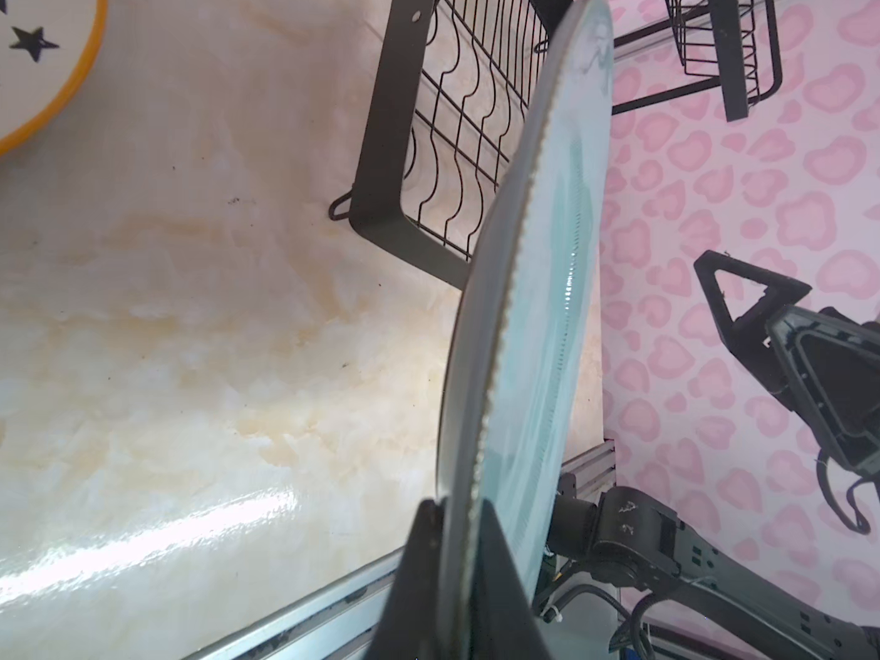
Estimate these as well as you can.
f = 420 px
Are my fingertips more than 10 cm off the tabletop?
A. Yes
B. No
A
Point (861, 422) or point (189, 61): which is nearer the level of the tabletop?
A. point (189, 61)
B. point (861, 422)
A
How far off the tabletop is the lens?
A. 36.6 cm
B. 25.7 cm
B
